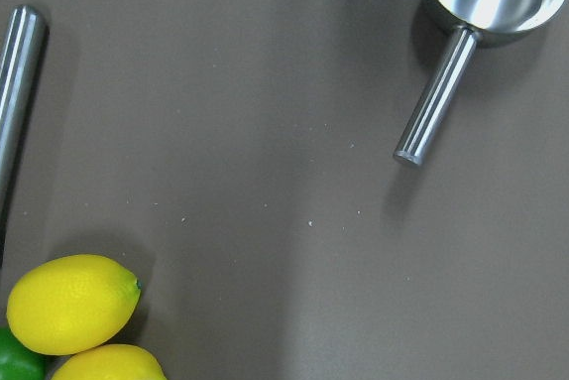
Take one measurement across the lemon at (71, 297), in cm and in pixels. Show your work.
True size ≈ 6.4 cm
Opposite edges: (58, 258), (88, 348)
Size in the image = √((88 - 58)² + (348 - 258)²) = 95 px
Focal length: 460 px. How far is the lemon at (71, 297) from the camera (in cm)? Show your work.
Depth = focal length · true size / size in the image = 460 · 6.4 / 95 = 31.0 cm
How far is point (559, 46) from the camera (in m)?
0.330
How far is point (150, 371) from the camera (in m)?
0.312
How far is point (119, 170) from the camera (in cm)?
35.3
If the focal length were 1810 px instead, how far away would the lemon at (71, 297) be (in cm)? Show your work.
Depth = focal length · true size / size in the image = 1810 · 6.4 / 95 = 121.9 cm
